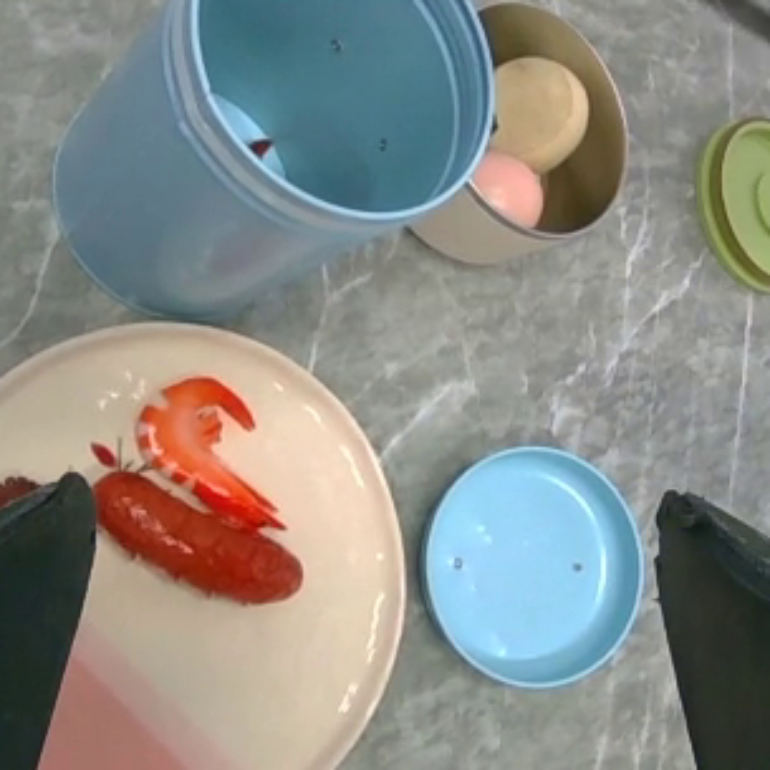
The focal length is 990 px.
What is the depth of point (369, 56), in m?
0.368
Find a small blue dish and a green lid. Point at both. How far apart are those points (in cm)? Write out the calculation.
Small blue dish: pixel (533, 551), depth ≈ 49.1 cm
Green lid: pixel (763, 210), depth ≈ 63.1 cm
Gap across the image ≈ 25.6 cm
Depth gap = 63.1 - 49.1 = 14.0 cm
Total distance = √(gap across the image² + depth gap²) = √(25.6² + 14.0²) = 29.2 cm
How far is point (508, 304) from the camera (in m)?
0.521
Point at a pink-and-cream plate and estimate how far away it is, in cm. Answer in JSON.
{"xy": [208, 713], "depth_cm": 39.7}
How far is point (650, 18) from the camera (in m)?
0.613
